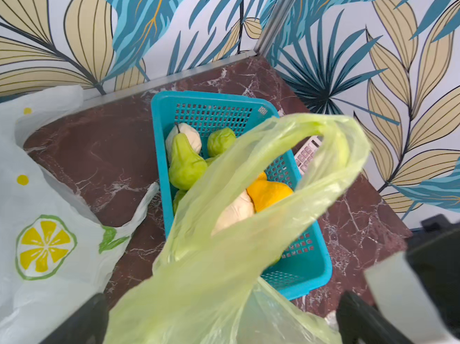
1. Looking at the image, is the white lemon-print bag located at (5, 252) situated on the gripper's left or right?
left
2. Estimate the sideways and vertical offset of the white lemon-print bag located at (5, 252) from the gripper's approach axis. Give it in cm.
22.4 left, then 9.2 down
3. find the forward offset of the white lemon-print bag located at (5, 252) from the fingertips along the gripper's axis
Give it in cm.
11.5
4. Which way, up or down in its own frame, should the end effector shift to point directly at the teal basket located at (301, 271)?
down
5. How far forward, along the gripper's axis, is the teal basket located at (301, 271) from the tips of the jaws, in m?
0.220
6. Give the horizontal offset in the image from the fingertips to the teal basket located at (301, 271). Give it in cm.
13.4 right
